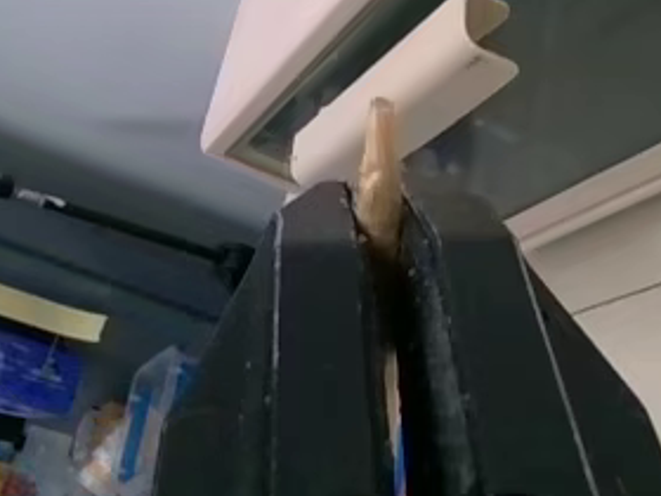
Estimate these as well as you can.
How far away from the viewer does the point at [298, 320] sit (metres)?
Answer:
0.071 meters, roughly.
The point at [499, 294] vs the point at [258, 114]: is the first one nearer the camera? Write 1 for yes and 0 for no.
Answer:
1
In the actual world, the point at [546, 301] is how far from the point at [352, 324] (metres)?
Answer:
Roughly 0.015 meters in a straight line.
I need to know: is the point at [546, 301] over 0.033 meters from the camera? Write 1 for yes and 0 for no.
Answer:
1
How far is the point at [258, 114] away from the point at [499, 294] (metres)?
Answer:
The distance is about 0.350 meters.
